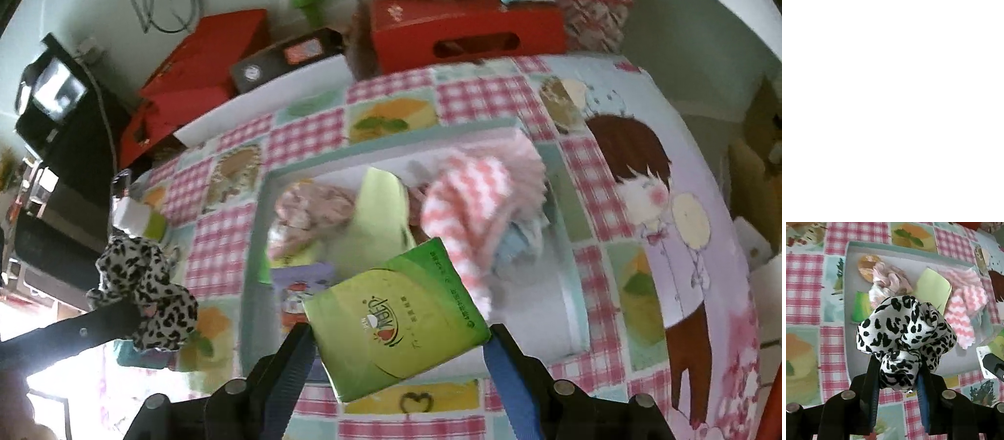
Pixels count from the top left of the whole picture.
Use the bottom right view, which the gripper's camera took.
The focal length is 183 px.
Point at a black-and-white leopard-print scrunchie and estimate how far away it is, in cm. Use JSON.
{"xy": [905, 335], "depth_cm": 9.8}
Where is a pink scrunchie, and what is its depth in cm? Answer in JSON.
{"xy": [888, 279], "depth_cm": 26.4}
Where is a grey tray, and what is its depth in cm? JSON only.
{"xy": [884, 250], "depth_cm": 31.2}
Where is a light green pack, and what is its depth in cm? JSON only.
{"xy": [933, 288], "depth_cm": 30.1}
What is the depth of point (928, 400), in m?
0.07
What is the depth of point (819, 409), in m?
0.07
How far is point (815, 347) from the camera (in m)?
0.24
